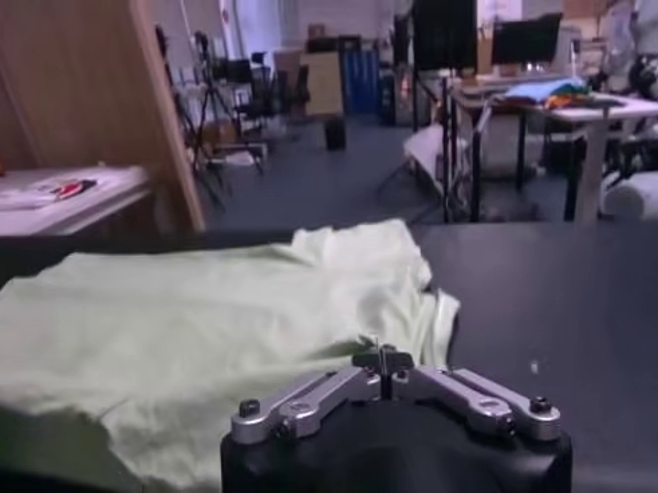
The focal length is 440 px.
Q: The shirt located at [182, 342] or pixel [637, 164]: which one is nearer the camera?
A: the shirt located at [182, 342]
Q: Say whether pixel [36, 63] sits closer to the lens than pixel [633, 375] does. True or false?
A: false
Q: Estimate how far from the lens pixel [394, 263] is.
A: about 1.7 feet
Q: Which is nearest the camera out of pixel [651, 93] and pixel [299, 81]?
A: pixel [651, 93]
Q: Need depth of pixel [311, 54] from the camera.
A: about 23.7 feet
